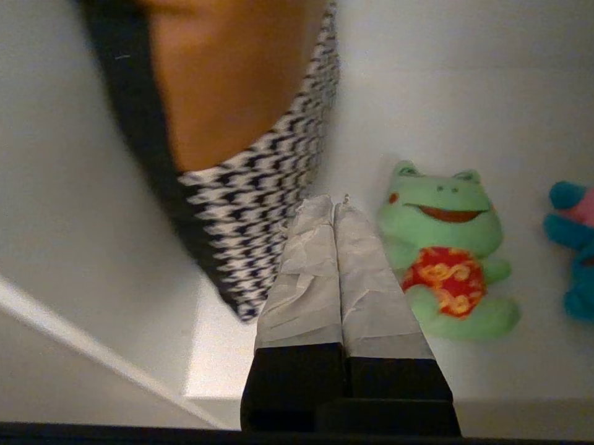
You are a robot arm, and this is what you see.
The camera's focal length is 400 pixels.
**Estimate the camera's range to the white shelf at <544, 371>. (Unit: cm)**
37.3

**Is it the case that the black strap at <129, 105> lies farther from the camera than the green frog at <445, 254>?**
no

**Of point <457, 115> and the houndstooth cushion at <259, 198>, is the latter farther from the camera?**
no

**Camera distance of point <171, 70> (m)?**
0.186

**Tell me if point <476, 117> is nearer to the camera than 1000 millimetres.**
yes

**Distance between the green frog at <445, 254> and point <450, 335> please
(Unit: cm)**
7.6

